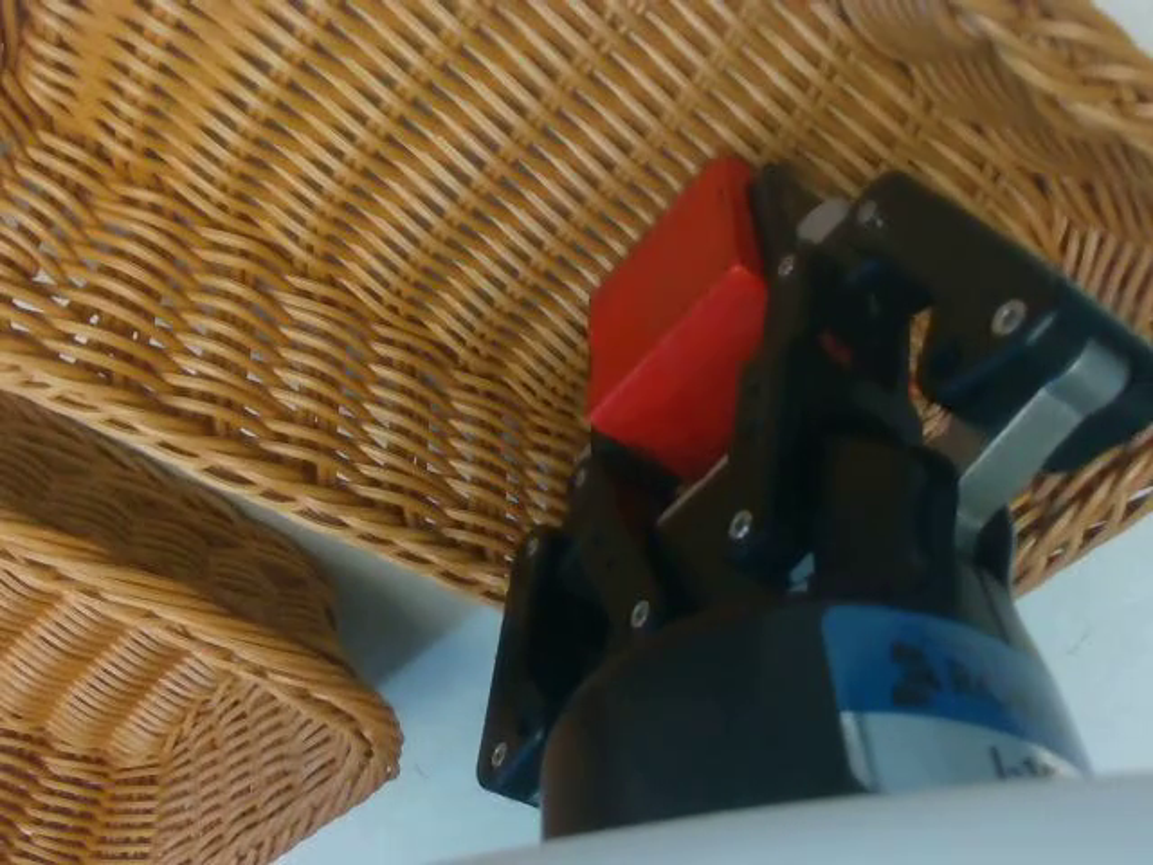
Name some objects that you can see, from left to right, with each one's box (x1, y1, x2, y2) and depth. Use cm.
- brown wicker basket: [0, 0, 1153, 600], 27.6 cm
- brown wicker basket: [0, 396, 400, 865], 39.6 cm

